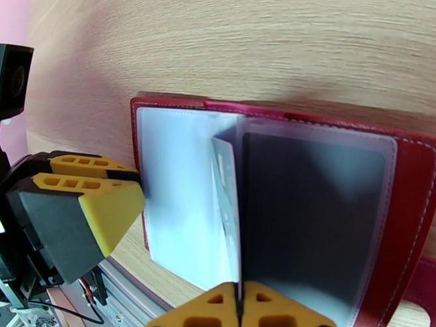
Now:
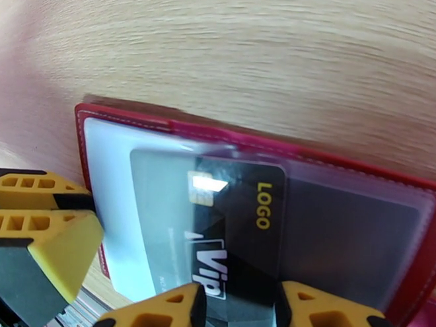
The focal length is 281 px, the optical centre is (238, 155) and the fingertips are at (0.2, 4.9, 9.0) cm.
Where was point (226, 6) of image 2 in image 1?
[257, 16]
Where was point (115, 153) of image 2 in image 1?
[160, 133]
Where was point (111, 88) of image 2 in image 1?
[170, 85]
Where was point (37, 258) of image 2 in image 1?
[84, 208]
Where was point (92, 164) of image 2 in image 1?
[141, 146]
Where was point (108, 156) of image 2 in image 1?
[155, 137]
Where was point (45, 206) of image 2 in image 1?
[98, 176]
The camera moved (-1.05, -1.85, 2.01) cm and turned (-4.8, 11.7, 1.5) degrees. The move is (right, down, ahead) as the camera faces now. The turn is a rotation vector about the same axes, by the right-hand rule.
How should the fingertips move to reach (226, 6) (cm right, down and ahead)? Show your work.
Match in image 1: (257, 16)
Lens distortion: too large to triangulate
Estimated depth ≈ 7.5 cm
Right of the camera ≈ -0.4 cm
Down from the camera ≈ -4.5 cm
Offset = (right, down, depth) − fingertips = (-0.4, -4.5, 7.5) − (0.2, 4.9, 9.0) = (-0.6, -9.4, -1.5) cm
If I closed now, would that point be between the fingertips? no
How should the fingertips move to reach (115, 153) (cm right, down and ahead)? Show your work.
Match in image 1: (160, 133)
Lens distortion: small
With the camera's turn undone = (160, 133) rotated by (4.8, -11.7, -1.5) degrees = (91, 109)
Disparity in y = 109 − 153 = -44 px
Pixels from centre = 109 − 155 = -46 px
Depth = (focal length × move down − pixels from centre × move ahead) ÷ disparity = (281 × (-1.85) − (-46) × 2.01) ÷ (-44) = (-519.85 − (-92.46)) ÷ (-44) = -427.39 ÷ (-44) = 9.7 cm
Right of the camera ≈ -4.6 cm
Down from the camera ≈ -0.1 cm
Offset = (right, down, depth) − fingertips = (-4.6, -0.1, 9.7) − (0.2, 4.9, 9.0) = (-4.8, -5.0, 0.7) cm
If I closed now, would that point be between the fingertips? no
